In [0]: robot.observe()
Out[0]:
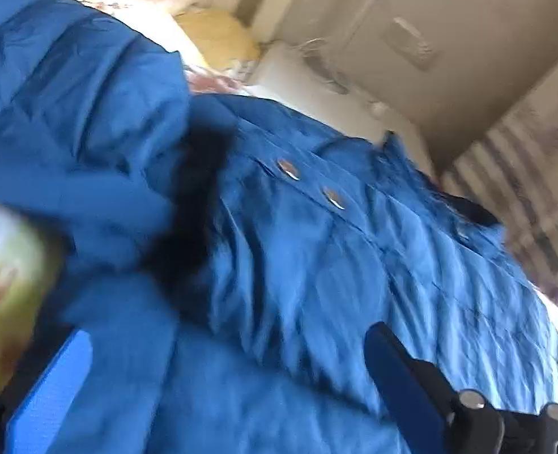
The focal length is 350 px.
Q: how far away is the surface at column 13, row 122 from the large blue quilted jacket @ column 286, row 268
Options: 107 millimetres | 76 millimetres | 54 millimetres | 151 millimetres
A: 151 millimetres
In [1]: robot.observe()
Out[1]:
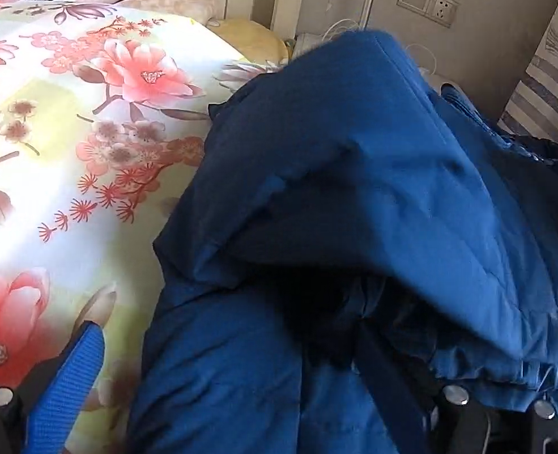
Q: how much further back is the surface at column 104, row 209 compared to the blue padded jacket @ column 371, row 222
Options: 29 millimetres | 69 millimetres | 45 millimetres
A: 69 millimetres
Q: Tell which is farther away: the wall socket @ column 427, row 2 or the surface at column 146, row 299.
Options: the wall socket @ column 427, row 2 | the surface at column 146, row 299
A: the wall socket @ column 427, row 2
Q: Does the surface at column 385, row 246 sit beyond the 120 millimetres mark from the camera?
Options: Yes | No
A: No
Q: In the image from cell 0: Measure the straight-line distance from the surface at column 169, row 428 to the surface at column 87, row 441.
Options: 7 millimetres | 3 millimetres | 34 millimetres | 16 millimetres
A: 34 millimetres
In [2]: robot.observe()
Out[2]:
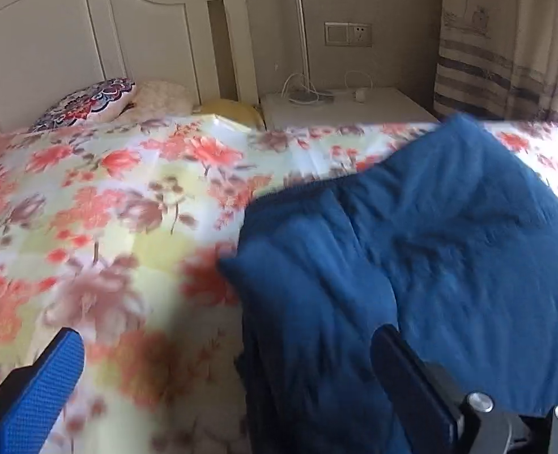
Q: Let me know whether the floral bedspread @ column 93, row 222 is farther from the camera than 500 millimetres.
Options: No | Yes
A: No
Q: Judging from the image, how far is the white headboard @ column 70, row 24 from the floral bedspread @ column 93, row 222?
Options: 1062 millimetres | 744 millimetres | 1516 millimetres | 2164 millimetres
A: 1062 millimetres
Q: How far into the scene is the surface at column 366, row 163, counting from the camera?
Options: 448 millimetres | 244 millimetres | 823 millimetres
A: 448 millimetres
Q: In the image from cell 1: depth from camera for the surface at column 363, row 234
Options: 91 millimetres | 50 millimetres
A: 91 millimetres
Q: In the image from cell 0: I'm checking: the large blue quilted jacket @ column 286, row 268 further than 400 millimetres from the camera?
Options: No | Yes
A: No
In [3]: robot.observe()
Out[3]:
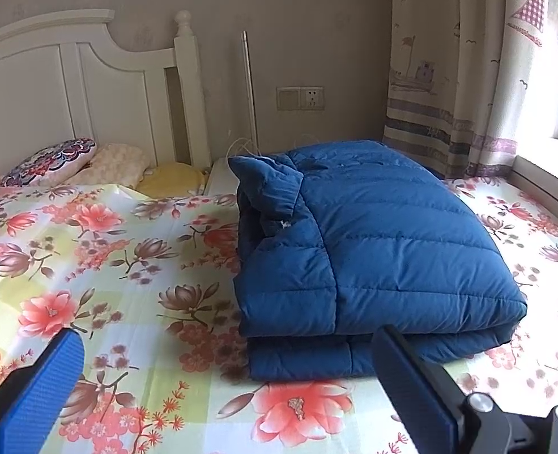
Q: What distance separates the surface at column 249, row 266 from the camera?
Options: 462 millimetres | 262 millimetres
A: 262 millimetres
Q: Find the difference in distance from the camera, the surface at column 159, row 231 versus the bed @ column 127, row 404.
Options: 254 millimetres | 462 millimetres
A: 254 millimetres
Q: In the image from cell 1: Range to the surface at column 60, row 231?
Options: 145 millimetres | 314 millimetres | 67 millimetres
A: 145 millimetres
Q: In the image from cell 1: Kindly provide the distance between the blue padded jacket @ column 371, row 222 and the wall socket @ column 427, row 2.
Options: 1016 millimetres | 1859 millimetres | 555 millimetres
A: 1016 millimetres
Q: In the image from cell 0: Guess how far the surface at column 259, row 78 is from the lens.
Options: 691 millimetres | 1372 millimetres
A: 691 millimetres
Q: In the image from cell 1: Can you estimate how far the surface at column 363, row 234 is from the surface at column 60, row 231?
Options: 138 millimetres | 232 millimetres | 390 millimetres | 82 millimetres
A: 138 millimetres
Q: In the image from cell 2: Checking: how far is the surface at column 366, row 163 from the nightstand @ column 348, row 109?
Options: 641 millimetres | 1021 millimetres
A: 641 millimetres
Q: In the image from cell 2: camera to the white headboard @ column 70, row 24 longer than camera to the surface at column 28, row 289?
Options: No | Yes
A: Yes
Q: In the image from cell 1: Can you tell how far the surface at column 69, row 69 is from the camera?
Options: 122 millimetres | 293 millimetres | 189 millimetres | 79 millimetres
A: 189 millimetres
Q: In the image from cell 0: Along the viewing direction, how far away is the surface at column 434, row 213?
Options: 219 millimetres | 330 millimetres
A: 330 millimetres
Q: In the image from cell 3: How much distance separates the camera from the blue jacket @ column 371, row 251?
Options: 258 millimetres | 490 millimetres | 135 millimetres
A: 258 millimetres
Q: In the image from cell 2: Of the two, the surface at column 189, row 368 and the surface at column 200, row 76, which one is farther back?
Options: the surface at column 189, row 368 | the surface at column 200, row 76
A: the surface at column 200, row 76
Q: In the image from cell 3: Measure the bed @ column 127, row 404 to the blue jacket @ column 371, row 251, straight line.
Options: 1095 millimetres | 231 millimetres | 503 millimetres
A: 231 millimetres
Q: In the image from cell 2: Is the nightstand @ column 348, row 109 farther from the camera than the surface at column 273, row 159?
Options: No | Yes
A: Yes
